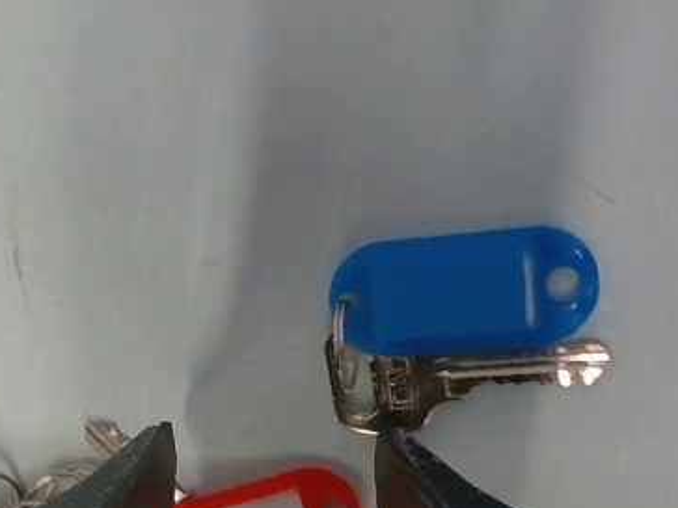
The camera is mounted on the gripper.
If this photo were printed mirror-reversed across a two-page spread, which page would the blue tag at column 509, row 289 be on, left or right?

left

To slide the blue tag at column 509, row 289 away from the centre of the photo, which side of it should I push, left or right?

left

